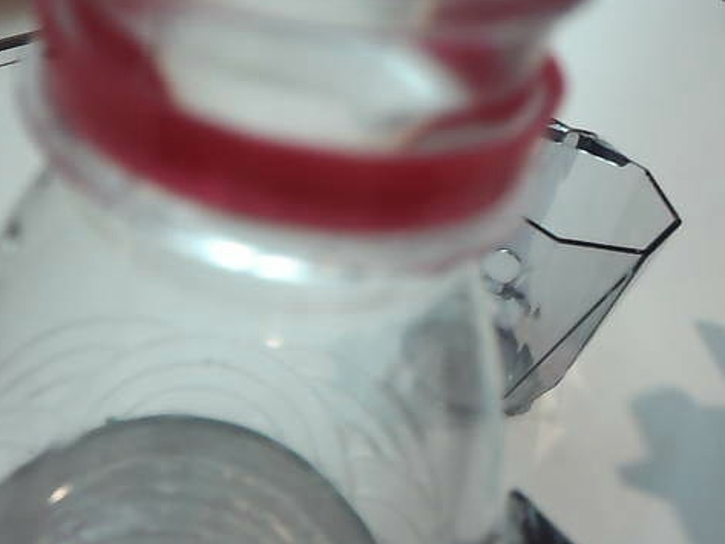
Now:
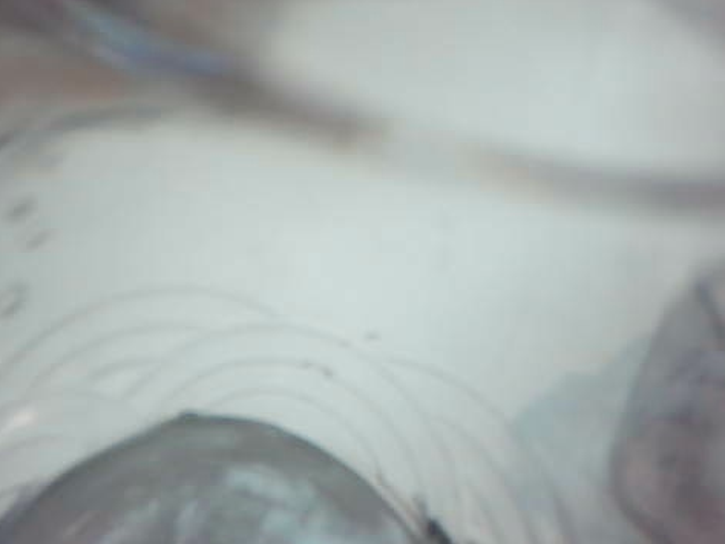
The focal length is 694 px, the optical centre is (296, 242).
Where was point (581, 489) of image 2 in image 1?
[379, 359]
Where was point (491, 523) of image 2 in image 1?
[310, 383]
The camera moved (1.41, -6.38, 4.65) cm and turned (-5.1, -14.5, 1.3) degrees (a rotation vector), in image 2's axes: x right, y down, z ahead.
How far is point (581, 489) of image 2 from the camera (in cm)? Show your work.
Match in image 1: (379, 359)
Lens distortion: small
With the camera's turn undone = (379, 359) rotated by (5.1, 14.5, -1.3) degrees = (567, 297)
Shift in y = 297 − 489 = -192 px
Pixels from centre = 297 − 242 = 55 px
Depth = (focal length × move down − pixels from centre × move ahead) / shift = (694 × (-6.38) − 55 × 4.65) / (-192) = (-4427.72 − 255.75) / (-192) = -4683.47 / (-192) = 24.4 cm
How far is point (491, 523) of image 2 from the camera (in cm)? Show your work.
Match in image 1: (310, 383)
Lens distortion: small
With the camera's turn undone = (310, 383) rotated by (5.1, 14.5, -1.3) degrees = (492, 321)
Shift in y = 321 − 523 = -202 px
Pixels from centre = 321 − 242 = 79 px
Depth = (focal length × move down − pixels from centre × move ahead) / shift = (694 × (-6.38) − 79 × 4.65) / (-202) = (-4427.72 − 367.35) / (-202) = -4795.07 / (-202) = 23.7 cm
